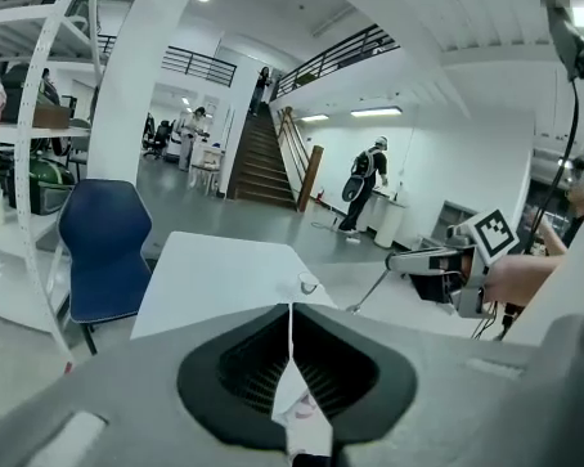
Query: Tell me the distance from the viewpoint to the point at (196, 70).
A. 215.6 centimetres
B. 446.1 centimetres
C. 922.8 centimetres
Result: B. 446.1 centimetres
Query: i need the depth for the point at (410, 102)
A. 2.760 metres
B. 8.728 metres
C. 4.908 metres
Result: A. 2.760 metres
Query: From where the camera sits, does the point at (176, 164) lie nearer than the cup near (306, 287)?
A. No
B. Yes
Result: A. No
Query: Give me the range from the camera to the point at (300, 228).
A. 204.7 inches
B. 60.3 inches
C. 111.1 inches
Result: C. 111.1 inches
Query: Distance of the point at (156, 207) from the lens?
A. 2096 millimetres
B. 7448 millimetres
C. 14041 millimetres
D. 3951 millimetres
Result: A. 2096 millimetres
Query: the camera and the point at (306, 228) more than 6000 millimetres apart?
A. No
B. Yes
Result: A. No
